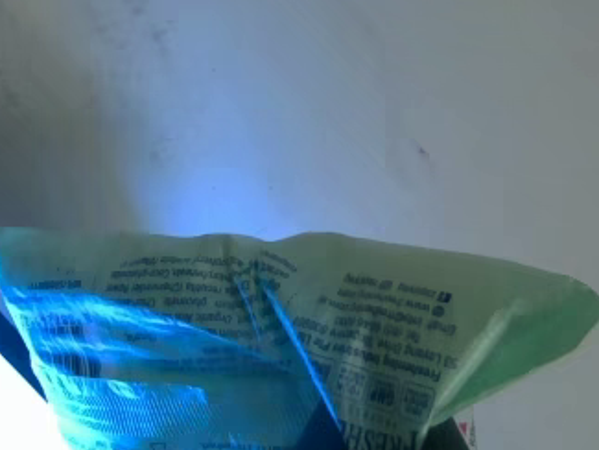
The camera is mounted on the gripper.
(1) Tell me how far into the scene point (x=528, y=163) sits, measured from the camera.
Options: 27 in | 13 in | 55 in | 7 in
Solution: 7 in
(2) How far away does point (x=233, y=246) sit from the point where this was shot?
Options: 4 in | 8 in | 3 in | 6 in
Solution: 4 in
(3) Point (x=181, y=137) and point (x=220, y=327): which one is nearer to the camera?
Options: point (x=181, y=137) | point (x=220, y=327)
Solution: point (x=220, y=327)
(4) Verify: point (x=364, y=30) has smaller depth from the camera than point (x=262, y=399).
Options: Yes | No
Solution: No
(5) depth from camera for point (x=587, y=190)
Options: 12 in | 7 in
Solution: 7 in
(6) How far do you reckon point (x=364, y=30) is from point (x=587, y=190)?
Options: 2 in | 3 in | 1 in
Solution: 3 in
